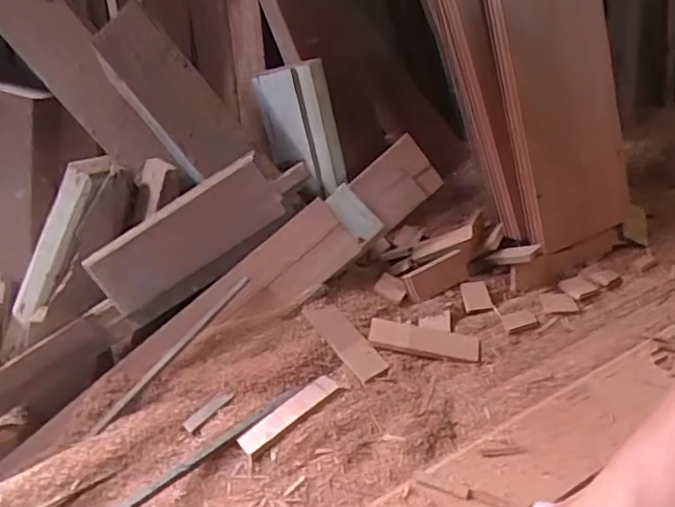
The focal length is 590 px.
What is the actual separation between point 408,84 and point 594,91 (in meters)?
0.37

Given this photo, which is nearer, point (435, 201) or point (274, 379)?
point (274, 379)

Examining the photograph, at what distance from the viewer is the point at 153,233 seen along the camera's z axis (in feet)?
2.96

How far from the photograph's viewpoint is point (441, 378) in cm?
81.9

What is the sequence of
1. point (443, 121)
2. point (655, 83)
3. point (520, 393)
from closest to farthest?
point (520, 393), point (443, 121), point (655, 83)

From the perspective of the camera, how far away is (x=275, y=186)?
2.976 feet

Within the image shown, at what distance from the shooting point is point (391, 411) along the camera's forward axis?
0.77m

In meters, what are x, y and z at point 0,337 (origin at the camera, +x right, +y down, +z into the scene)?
(-0.604, 0.150, 1.051)

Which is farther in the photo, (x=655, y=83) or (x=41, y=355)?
(x=655, y=83)

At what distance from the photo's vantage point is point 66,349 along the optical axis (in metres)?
0.94

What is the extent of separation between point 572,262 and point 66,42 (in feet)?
2.98

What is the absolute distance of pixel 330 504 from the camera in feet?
2.25

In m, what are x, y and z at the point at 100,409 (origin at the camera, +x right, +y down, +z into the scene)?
(-0.363, 0.238, 0.898)

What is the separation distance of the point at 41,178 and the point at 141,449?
0.55 meters

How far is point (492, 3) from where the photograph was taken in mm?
871

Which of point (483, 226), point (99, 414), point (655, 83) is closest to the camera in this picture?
point (99, 414)

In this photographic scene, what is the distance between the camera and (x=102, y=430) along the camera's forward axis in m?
0.88

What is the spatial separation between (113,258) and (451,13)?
0.76 m

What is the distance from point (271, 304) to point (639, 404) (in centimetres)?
52.2

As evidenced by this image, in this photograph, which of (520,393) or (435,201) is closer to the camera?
(520,393)

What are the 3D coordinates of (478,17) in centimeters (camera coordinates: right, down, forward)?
(28.1, -46.8, 116.4)

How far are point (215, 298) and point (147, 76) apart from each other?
0.38m

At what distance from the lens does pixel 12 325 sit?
105.7 cm
